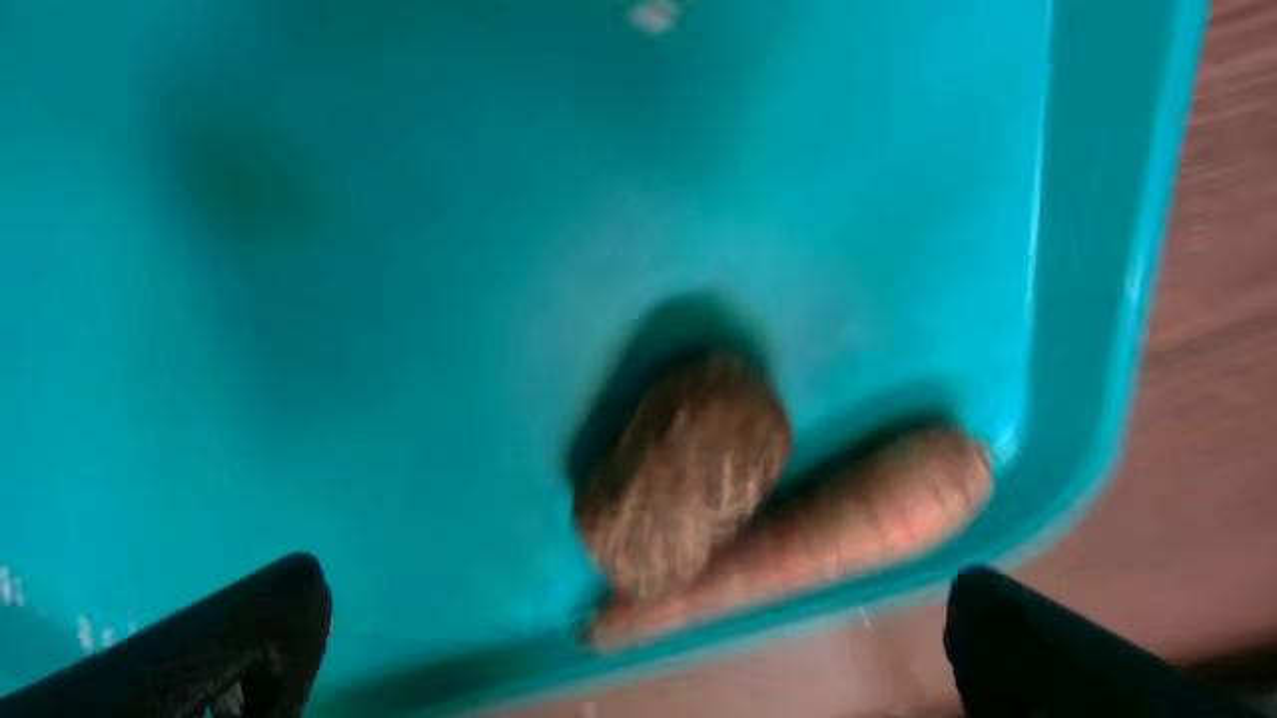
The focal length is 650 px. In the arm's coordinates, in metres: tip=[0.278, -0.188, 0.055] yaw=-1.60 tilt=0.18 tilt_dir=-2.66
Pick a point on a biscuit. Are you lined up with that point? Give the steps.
Biscuit: at (685, 467)
Where the gripper would land: (614, 354)
Gap right in the image ≈ 0.013 m
Gap up in the image ≈ -0.013 m
Image right, in the arm's axes = (cos(yaw), sin(yaw)) = (cos(-1.60), sin(-1.60)) = (-0.029, -1.000)
Image up, in the arm's axes = (-sin(yaw), cos(yaw)) = (1.000, -0.029)
Move = gap right × image right + gap up × image up = 0.013 × (-0.029, -1.000) + (-0.013) × (1.000, -0.029) = (-0.013, -0.013) m
Goal = tip + move = (0.278, -0.188) + (-0.013, -0.013) = (0.265, -0.201) m
Length of the move = √((-0.013)² + (-0.013)²) = 0.018 m
Lined up (within 0.02 m)? 0.018 < 0.02, so yes
